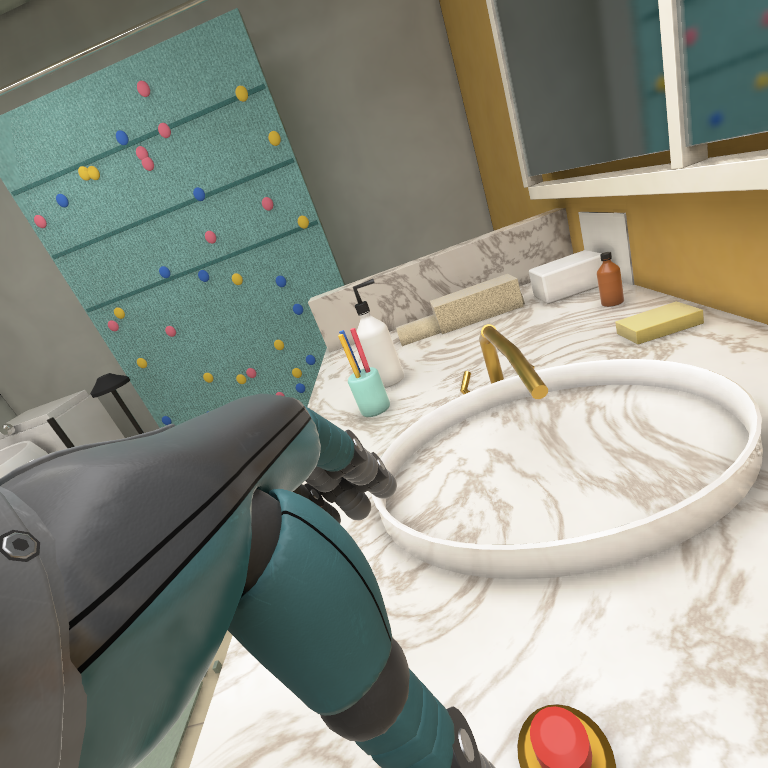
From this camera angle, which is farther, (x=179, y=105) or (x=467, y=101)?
(x=467, y=101)

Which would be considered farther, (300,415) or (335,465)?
(335,465)

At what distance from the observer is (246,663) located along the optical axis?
1.642ft

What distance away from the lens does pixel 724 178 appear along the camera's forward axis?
63.0cm

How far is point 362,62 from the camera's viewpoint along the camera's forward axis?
2076 mm

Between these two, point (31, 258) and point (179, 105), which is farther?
point (31, 258)

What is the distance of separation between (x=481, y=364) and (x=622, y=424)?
40.9 centimetres

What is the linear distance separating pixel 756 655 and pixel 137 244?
245.4cm

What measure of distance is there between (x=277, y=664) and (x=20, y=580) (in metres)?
0.056

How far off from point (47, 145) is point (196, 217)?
67.8cm

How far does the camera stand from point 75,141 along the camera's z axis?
6.219ft

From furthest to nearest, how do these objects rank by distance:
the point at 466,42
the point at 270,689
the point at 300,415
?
the point at 466,42, the point at 270,689, the point at 300,415

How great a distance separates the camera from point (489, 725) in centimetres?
36.3

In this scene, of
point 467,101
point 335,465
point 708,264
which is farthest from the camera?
point 467,101

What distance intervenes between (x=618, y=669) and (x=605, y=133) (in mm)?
976

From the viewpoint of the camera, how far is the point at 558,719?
1.023 feet

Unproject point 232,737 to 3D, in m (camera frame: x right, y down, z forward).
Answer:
(-0.153, 0.356, 0.428)

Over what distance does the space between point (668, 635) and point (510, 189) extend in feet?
6.161

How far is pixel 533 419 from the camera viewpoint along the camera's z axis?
2.441ft

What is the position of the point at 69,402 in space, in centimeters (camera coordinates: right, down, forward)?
(-168.4, 9.9, 227.9)

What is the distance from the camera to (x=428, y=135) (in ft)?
7.227

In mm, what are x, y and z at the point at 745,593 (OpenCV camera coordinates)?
(328, 190, 386)

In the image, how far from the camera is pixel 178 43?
1769mm
